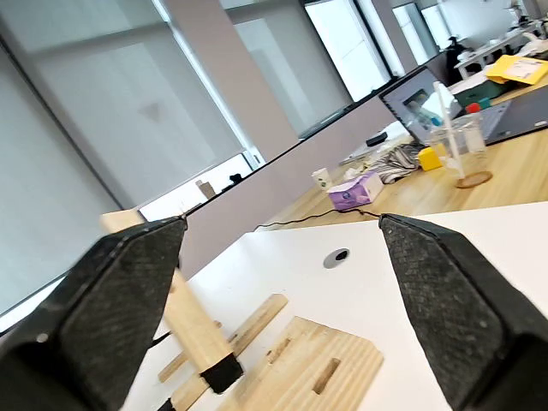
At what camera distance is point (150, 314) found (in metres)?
0.07

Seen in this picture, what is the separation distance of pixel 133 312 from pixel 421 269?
3.12 inches

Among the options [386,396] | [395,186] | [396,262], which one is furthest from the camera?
[395,186]

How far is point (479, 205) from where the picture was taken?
0.44 meters

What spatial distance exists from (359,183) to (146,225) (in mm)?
704

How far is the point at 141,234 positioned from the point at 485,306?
8.4 centimetres

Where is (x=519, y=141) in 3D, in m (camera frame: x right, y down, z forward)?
(0.515, -0.156, 0.553)

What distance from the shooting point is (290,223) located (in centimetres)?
103.9

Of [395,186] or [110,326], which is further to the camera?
[395,186]

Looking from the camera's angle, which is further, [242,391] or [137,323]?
[242,391]

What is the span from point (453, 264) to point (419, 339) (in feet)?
0.10

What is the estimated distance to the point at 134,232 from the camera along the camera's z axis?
0.238 ft

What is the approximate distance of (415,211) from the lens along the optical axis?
0.56 metres

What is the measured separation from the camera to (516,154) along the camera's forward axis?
1.694 ft

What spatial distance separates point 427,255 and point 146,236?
7.8cm

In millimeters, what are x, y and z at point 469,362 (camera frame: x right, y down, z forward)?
(42, 33, 57)

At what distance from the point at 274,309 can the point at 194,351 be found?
18.1cm

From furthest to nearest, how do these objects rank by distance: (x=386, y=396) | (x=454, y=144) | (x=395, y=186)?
(x=395, y=186)
(x=454, y=144)
(x=386, y=396)

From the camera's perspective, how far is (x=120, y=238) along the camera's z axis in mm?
69

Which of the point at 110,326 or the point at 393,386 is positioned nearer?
the point at 110,326

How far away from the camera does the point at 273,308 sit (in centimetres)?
46.7

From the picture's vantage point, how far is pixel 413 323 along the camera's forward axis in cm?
8.1

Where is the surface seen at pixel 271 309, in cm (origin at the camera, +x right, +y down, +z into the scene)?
(-1.3, 17.2, 46.7)
